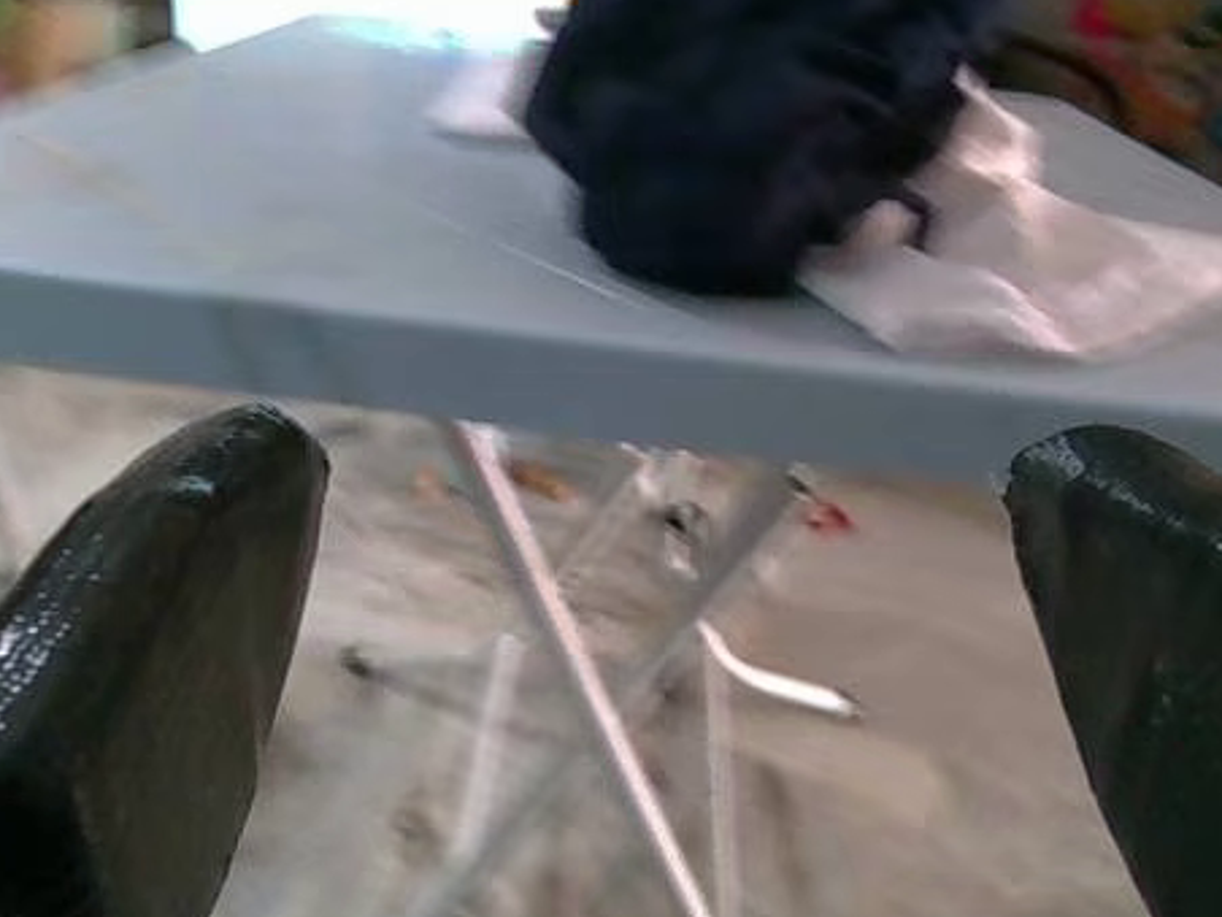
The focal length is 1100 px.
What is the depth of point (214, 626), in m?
0.07
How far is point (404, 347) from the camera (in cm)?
39.4
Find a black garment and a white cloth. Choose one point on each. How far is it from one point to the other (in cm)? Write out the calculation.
Black garment: at (744, 87), depth ≈ 39.8 cm
White cloth: at (1025, 269), depth ≈ 39.5 cm
Offset across the image ≈ 12.1 cm
Depth offset = 39.8 − 39.5 = 0.3 cm
Straight-line distance = √(offset across the image² + depth offset²) = √(12.1² + 0.3²) = 12.1 cm
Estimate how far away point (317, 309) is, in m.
0.39
